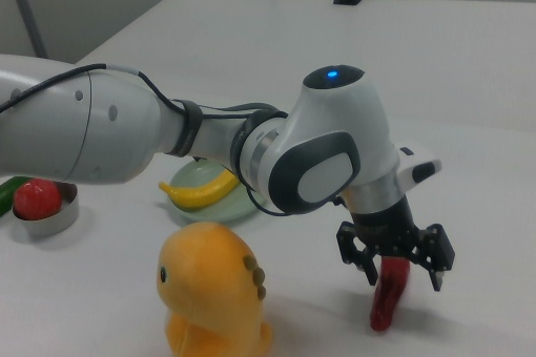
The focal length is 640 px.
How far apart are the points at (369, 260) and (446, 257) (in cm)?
10.4
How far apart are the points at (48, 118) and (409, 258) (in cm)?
50.5
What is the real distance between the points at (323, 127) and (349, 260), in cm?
27.4
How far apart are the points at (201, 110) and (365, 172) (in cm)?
20.3
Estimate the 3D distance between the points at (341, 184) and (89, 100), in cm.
29.0
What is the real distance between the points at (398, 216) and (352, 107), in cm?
17.4
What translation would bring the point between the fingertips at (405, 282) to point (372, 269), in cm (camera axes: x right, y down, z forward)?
-4.3, -1.6, 1.4
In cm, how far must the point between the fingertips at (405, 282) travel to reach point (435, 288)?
4.8
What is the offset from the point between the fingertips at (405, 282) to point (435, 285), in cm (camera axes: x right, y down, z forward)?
3.1, -0.7, -3.9
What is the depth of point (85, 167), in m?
0.562
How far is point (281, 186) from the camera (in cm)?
68.4
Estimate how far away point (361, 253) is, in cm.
89.4
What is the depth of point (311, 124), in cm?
69.2
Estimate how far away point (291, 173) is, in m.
0.678
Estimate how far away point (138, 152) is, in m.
0.583
